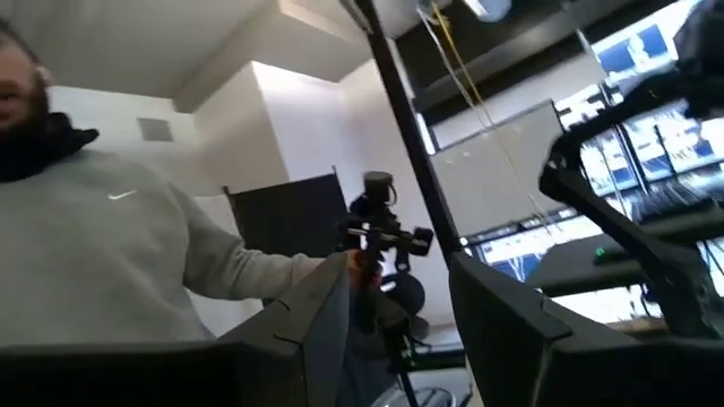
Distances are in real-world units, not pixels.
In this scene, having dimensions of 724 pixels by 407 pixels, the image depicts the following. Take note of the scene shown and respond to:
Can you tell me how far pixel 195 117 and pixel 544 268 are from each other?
3.232 m

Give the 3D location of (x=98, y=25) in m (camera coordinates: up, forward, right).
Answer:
(1.140, 2.307, -1.708)

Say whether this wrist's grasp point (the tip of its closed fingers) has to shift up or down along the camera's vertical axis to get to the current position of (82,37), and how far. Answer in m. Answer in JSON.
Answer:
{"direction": "up", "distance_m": 1.092}

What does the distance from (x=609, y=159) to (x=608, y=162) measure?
20 mm

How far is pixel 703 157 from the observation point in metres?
2.772

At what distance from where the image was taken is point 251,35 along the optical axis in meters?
2.834

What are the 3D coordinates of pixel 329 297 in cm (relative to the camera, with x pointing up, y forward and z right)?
(-1.9, 7.5, -0.8)

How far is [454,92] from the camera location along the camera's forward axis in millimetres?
3862

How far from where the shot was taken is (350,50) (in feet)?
11.259

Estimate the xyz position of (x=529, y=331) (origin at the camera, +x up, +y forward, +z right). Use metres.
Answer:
(-0.022, 0.064, 0.028)

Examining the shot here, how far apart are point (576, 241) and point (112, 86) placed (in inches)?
129.07

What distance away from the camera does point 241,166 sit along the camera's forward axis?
3.094 metres

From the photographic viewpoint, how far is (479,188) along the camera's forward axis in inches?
135.40

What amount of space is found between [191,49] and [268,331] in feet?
10.704

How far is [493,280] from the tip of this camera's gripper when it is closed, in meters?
0.031

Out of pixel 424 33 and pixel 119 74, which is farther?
pixel 424 33

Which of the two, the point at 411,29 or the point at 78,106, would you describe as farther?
the point at 411,29

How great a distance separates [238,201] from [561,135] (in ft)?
5.617

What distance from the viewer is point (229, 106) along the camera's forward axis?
312.5 centimetres

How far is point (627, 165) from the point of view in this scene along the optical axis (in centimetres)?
303.1

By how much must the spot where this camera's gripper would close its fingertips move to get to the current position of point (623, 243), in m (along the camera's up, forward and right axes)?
(-0.052, 0.558, 0.458)

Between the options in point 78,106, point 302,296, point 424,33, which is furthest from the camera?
point 424,33

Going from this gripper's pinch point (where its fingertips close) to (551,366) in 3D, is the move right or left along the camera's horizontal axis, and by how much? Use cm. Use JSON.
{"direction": "right", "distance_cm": 1.9}

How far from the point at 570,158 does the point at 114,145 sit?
3013 mm

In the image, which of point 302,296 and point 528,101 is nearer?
point 302,296

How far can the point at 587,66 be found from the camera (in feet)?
10.664

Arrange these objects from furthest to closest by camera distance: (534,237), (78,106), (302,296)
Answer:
(534,237), (78,106), (302,296)
